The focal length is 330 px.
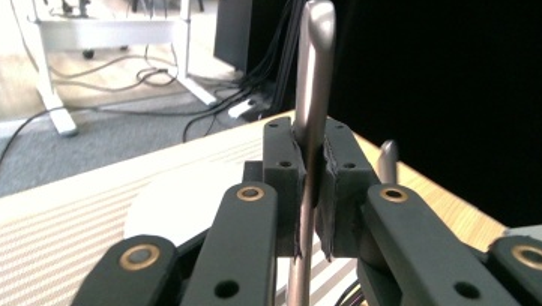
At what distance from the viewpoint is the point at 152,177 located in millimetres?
478

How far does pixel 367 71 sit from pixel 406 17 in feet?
0.875

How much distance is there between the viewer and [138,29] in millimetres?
2086

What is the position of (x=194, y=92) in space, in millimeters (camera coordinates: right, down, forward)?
(-482, -385, 2073)

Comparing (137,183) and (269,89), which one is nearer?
(137,183)

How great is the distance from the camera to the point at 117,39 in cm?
206.4

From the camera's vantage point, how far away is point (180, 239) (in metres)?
0.391

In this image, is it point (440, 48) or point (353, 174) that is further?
point (440, 48)

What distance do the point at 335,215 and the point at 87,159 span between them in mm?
1571

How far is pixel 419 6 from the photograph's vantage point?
1112 millimetres

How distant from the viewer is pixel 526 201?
976 millimetres

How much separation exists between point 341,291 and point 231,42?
2030 mm

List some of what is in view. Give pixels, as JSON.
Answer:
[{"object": "handle", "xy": [316, 83]}]

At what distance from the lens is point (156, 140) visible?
64.20 inches

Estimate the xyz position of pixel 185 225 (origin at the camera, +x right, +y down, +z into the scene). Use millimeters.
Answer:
(-106, 90, 409)

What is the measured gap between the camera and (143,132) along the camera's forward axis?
1663mm

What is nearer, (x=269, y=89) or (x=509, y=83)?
(x=509, y=83)

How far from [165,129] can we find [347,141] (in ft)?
5.639
